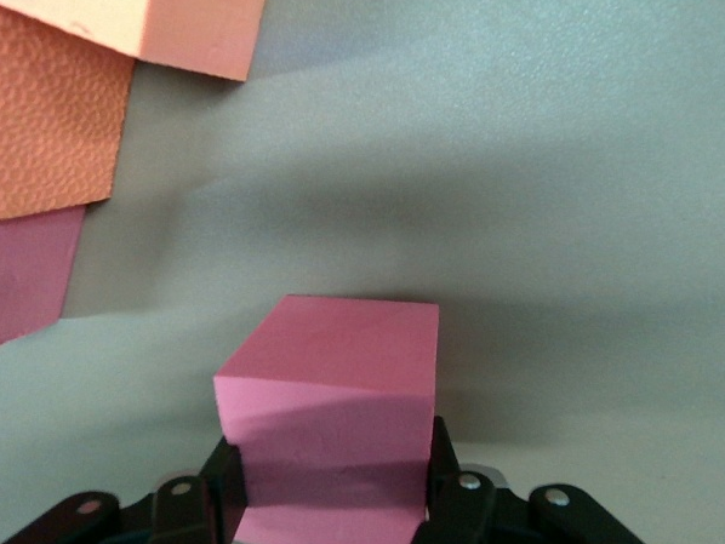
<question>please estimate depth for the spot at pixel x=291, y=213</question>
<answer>approximately 17.0cm</answer>
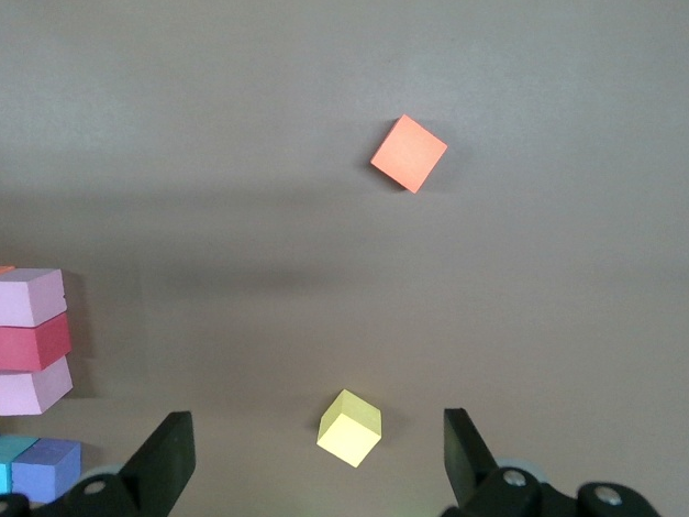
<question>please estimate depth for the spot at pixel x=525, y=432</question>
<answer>approximately 60.5cm</answer>
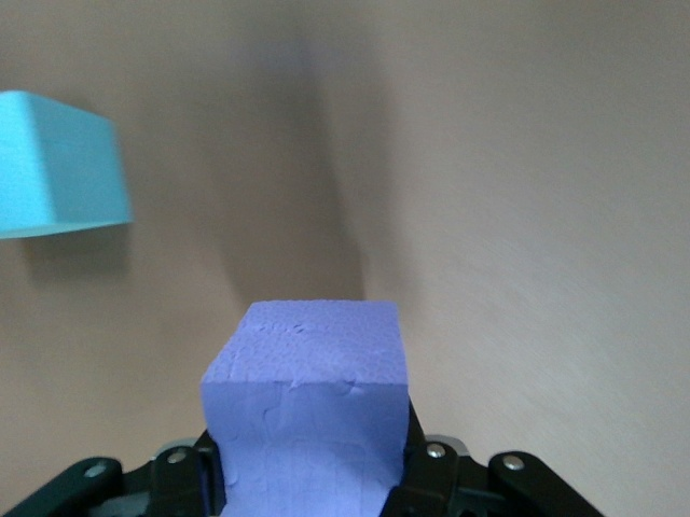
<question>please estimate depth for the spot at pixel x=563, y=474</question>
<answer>approximately 22.2cm</answer>
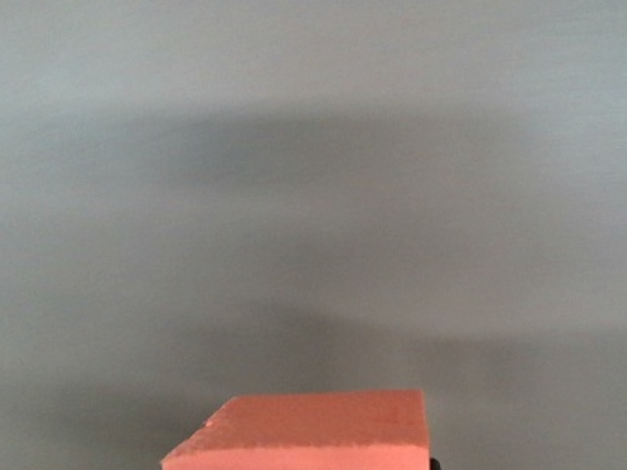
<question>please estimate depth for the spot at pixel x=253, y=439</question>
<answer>approximately 13.1cm</answer>
